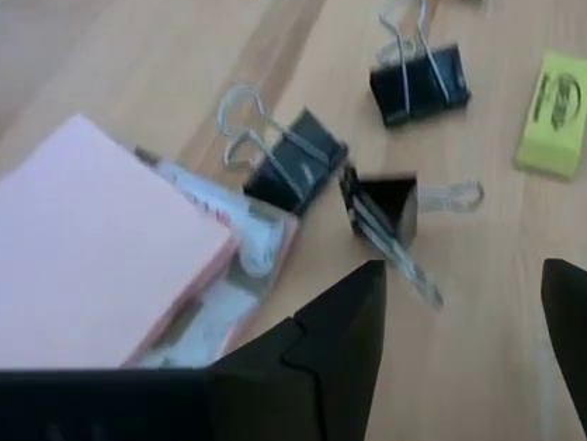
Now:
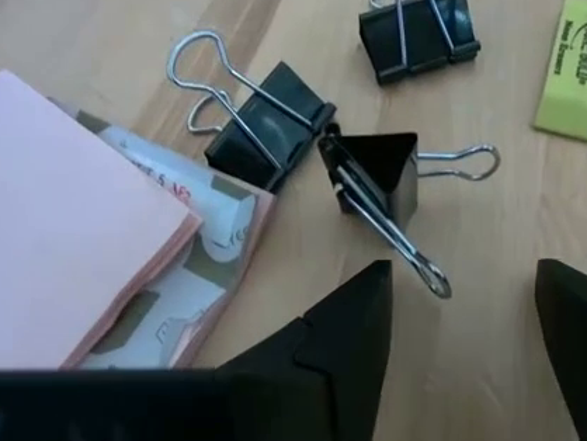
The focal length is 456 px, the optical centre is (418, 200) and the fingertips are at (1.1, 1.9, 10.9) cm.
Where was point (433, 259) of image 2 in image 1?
[429, 276]
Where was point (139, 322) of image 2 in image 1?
[188, 326]
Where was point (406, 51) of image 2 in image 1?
[409, 99]
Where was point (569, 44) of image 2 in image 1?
[546, 94]
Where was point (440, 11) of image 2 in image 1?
[437, 67]
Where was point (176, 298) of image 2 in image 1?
[217, 306]
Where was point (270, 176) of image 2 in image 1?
[295, 202]
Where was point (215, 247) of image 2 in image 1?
[250, 264]
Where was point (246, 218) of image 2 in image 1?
[277, 239]
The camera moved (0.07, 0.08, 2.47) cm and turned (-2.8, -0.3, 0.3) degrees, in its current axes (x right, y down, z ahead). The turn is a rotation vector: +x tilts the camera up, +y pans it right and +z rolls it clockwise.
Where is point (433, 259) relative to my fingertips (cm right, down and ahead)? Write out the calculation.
In image 1: (429, 276)
Lens distortion: small
With the camera's turn undone = (429, 276) rotated by (2.8, 0.3, -0.3) degrees = (432, 253)
Parallax in y = 253 − 259 = -6 px, too small to triangulate
Estimated depth ≈ 11.7 cm
Right of the camera = (x − centre x) × depth ÷ focal length = (433 − 418) × 11.7 ÷ 456 = 0.4 cm
Down from the camera = (y − centre y) × depth ÷ focal length = (259 − 200) × 11.7 ÷ 456 = 1.5 cm
From the fingertips = (right, down, depth) − fingertips = (0.4, 1.5, 11.7) − (1.1, 1.9, 10.9) = (-0.7, -0.4, 0.8) cm
Between the fingers? maybe
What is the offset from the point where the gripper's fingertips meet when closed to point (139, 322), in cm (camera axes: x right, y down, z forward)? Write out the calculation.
In image 1: (188, 326)
Lens distortion: small
With the camera's turn undone = (188, 326) rotated by (2.8, 0.3, -0.3) degrees = (194, 303)
Parallax in x = 194 − 139 = 55 px
Pixels from centre = 194 − 418 = -224 px
Depth = (focal length × move right − pixels from centre × move ahead) ÷ parallax = (456 × 0.07 − (-224) × 2.47) ÷ 55 = (31.92 − (-553.28)) ÷ 55 = 585.2 ÷ 55 = 10.6 cm
Right of the camera = (x − centre x) × depth ÷ focal length = (139 − 418) × 10.6 ÷ 456 = -6.5 cm
Down from the camera = (y − centre y) × depth ÷ focal length = (322 − 200) × 10.6 ÷ 456 = 2.8 cm
From the fingertips = (right, down, depth) − fingertips = (-6.5, 2.8, 10.6) − (1.1, 1.9, 10.9) = (-7.6, 0.9, -0.3) cm
Between the fingers? no
